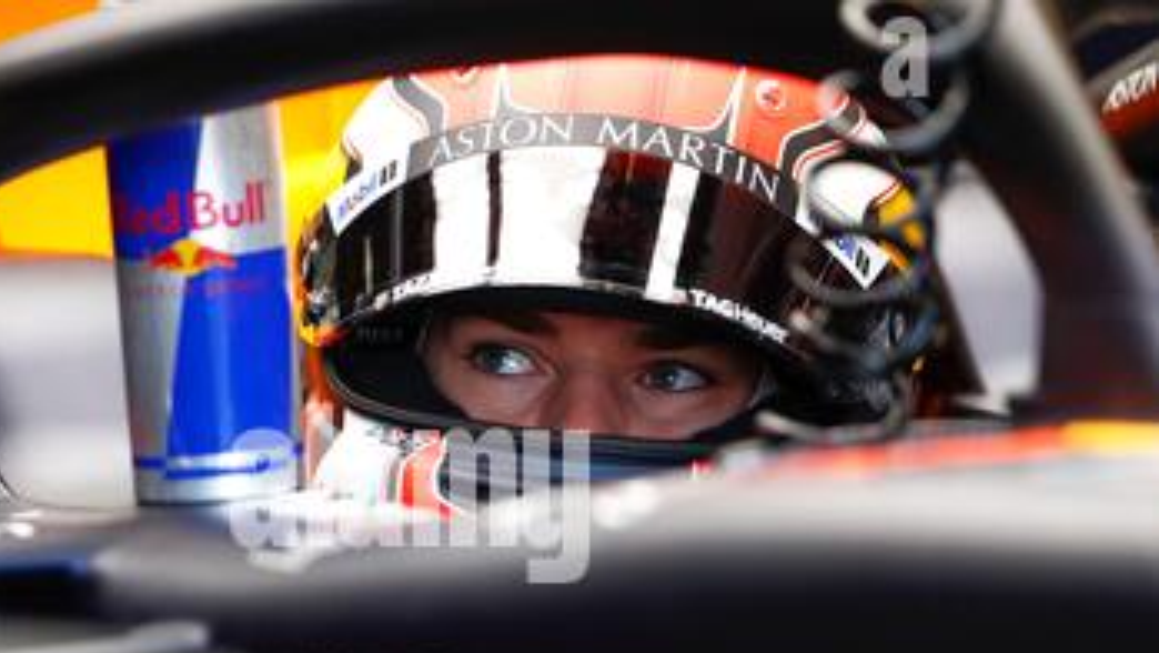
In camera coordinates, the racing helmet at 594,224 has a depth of 1.48 meters.
